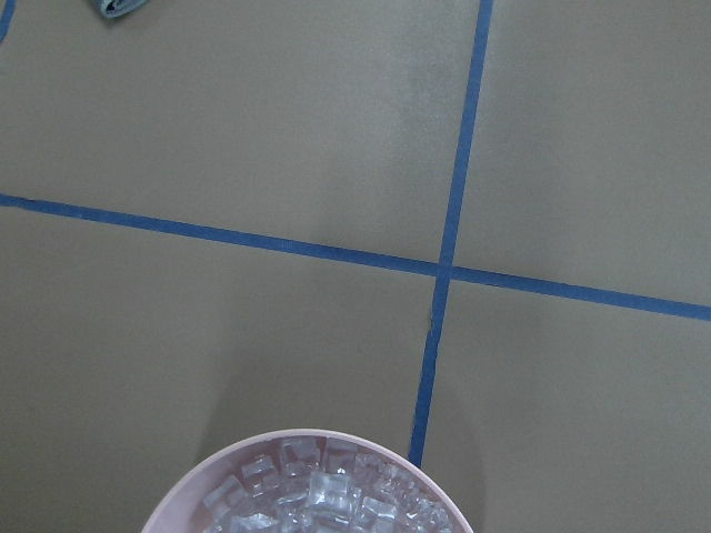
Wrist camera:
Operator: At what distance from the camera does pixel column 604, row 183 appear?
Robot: 15 in, roughly.
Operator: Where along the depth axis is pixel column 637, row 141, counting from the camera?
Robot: It's roughly 15 in from the lens.
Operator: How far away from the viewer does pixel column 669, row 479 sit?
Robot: Its depth is about 14 in.
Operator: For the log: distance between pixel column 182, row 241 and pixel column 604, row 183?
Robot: Approximately 13 in.
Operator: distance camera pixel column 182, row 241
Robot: 16 in from the camera.
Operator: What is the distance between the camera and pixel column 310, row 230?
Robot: That's 15 in.
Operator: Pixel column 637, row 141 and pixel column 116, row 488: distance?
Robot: 18 in
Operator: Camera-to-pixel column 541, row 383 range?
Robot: About 14 in.
